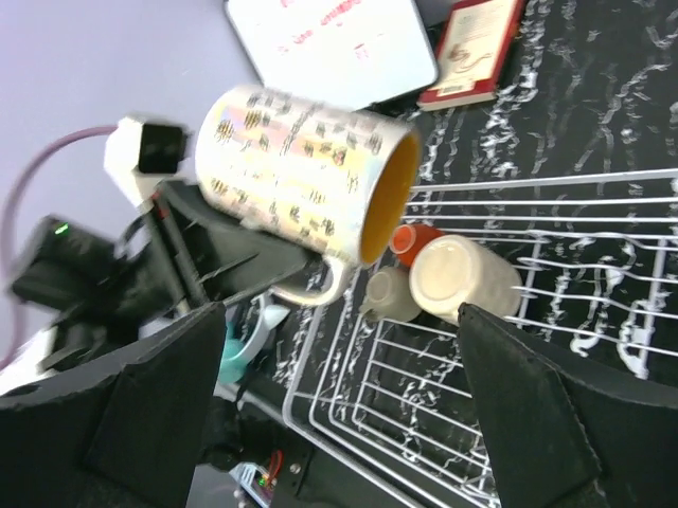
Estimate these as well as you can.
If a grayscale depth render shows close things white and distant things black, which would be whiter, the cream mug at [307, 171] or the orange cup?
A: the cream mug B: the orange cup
A

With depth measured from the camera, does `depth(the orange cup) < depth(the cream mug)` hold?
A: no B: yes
A

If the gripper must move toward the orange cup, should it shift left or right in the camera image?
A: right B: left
A

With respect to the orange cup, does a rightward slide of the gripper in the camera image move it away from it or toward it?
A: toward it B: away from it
A

